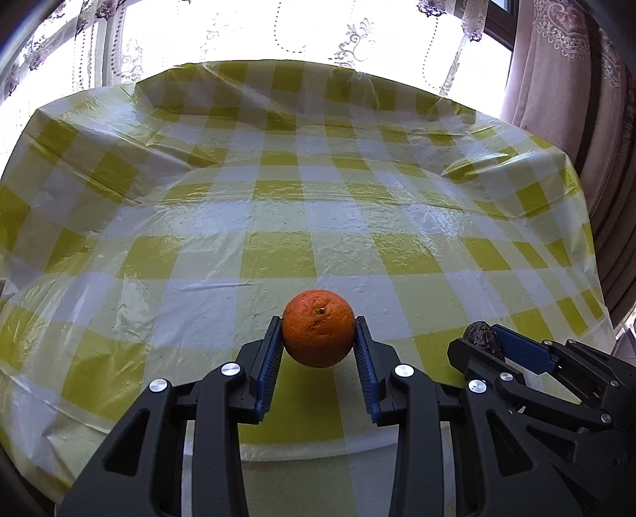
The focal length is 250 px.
Is it the spot at (267,337) or the spot at (259,61) that's farther from the camera? Reply in plain English.
Probably the spot at (259,61).
Tell me if the spot at (400,237) is farther away than the spot at (331,176). Yes or no?
No.
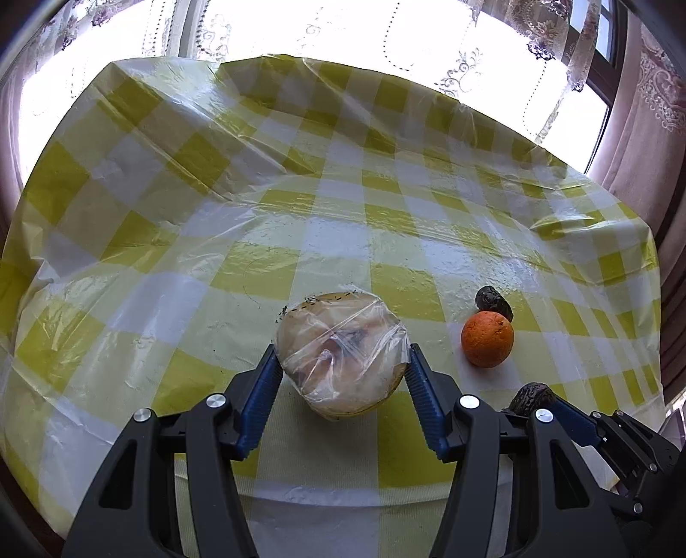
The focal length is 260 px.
Is it the spot at (210,110) or the spot at (317,262) that's farther from the camera? Reply in plain English.
Probably the spot at (210,110).
Tell me if the spot at (182,449) is farther away than the spot at (145,393). Yes or no?
No.
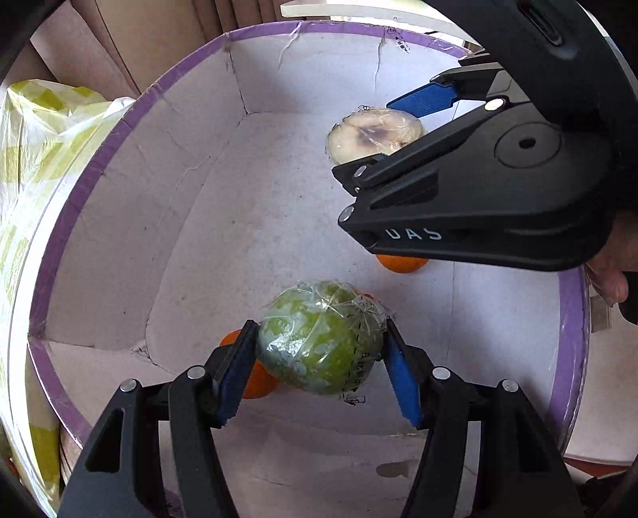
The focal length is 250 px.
Is it the spot at (391,216) or the spot at (336,393) that's farther from the camera? Reply in plain English.
Probably the spot at (336,393).
Tell me if the spot at (389,197) is farther away than the spot at (304,417). Yes or no?
No.
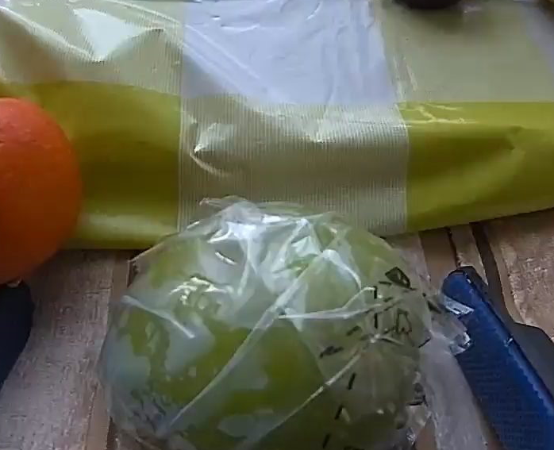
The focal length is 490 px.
Is it the spot at (26,40) or the spot at (517,366) that's farther from the camera? Reply in plain English.
Probably the spot at (26,40).
Tell me if the spot at (151,355) is farther away than the spot at (504,126). Yes or no?
No.
